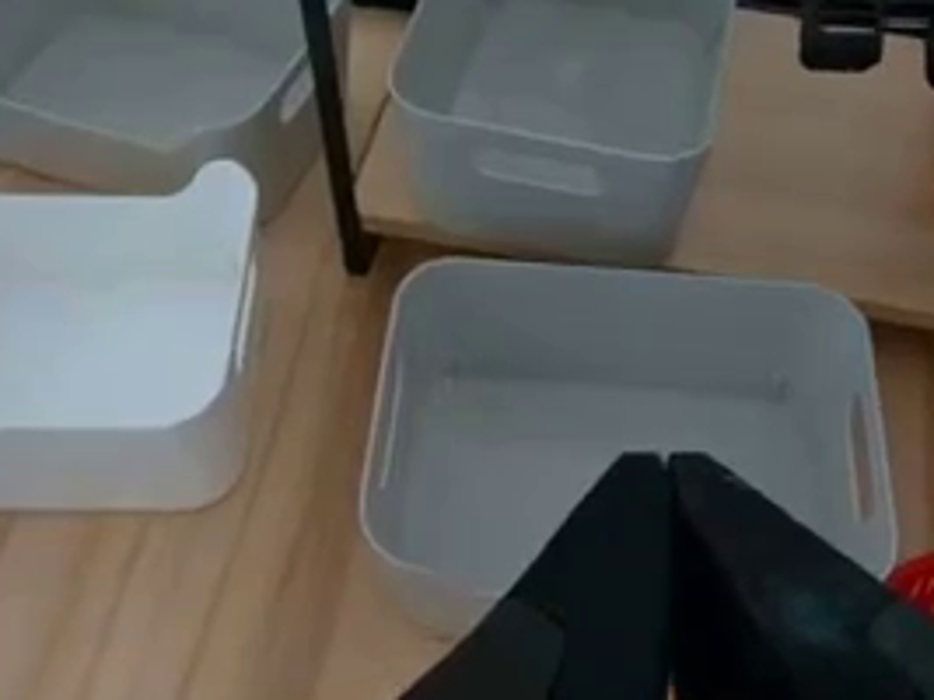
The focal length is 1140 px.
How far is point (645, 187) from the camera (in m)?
0.48
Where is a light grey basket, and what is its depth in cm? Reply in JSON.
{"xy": [554, 82], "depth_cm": 59.4}
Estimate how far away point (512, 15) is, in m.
0.62
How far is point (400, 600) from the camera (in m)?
0.44
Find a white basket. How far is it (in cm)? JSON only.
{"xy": [1, 372], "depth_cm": 51.2}
